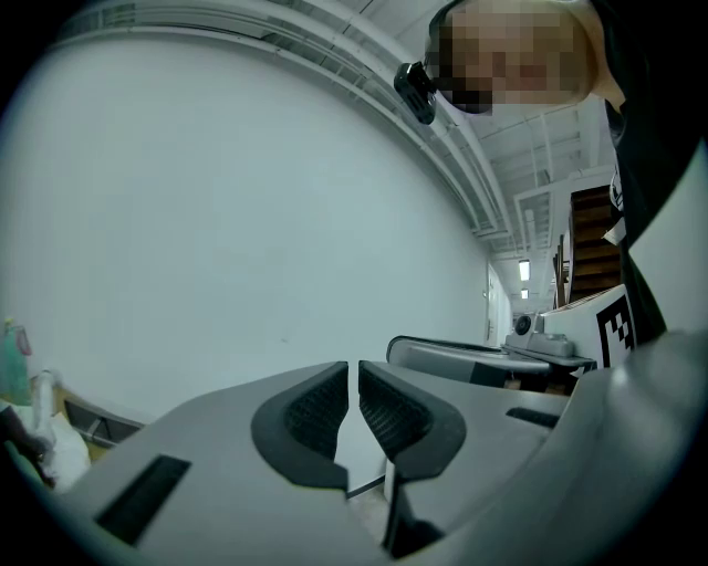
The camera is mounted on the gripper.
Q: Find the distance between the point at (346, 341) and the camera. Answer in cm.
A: 67.7 centimetres
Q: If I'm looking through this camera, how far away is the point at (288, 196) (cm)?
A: 59.3 centimetres
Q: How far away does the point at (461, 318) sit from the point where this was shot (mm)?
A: 1410 millimetres
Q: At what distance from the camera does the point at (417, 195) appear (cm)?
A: 116.7 centimetres
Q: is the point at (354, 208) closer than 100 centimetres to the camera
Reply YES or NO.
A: YES
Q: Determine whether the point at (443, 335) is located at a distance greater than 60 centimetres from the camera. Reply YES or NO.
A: YES
